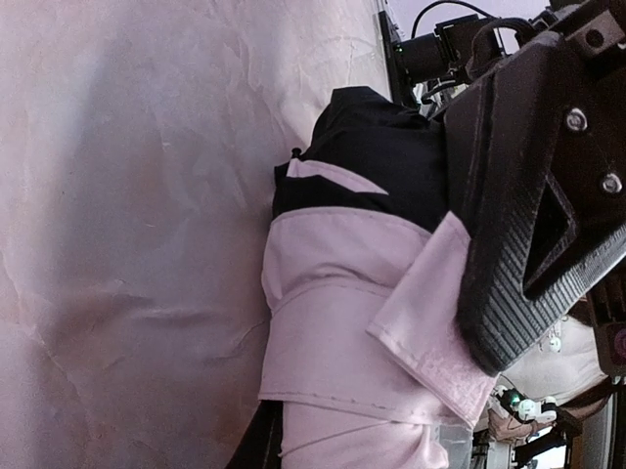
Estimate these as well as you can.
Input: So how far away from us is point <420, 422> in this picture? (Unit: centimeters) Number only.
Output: 6.3
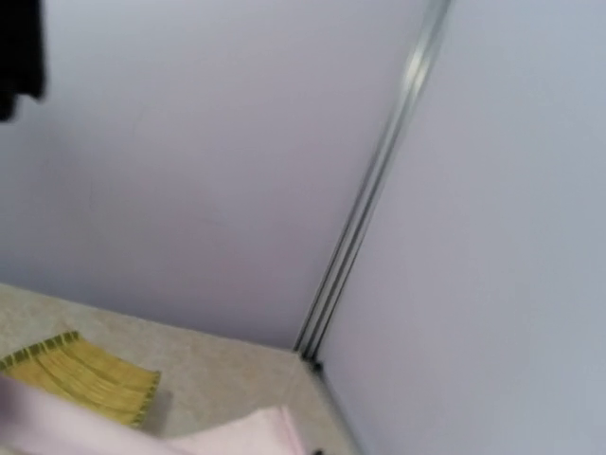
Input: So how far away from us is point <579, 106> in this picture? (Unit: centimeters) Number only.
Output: 51.0
